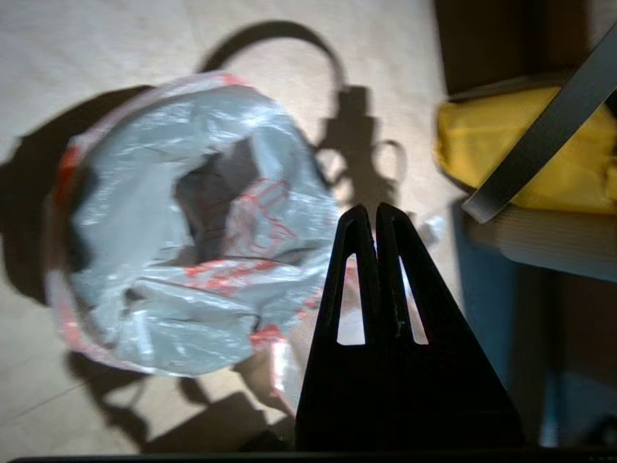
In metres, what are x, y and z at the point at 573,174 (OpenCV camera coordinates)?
(0.480, -0.103, 0.720)

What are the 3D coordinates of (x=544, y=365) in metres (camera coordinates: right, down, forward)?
(0.740, 0.420, 1.247)

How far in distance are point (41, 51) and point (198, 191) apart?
271mm

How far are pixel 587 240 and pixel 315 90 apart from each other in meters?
0.583

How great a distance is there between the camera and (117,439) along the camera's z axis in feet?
2.094

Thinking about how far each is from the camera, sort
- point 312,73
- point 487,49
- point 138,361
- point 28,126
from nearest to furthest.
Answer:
point 138,361
point 28,126
point 312,73
point 487,49

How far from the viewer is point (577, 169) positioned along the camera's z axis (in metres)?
0.710

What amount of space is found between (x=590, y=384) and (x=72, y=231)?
4.365ft

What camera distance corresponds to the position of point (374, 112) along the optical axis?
0.806m

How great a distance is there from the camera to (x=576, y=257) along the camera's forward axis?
2.547 ft

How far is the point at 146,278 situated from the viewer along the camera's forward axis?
0.395 meters

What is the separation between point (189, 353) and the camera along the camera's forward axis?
39.9 cm

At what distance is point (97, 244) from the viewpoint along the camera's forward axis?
360mm

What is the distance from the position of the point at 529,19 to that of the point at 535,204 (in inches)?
20.06

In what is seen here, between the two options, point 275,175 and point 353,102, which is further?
point 353,102

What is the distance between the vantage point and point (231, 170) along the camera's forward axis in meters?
0.451

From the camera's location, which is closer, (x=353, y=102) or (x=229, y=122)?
(x=229, y=122)

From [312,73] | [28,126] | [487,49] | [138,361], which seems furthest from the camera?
[487,49]

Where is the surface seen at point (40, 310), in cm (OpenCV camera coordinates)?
(-35.3, 10.4, 56.9)

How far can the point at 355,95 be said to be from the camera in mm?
779

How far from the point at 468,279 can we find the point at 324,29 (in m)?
0.665

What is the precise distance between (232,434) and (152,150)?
55.3cm
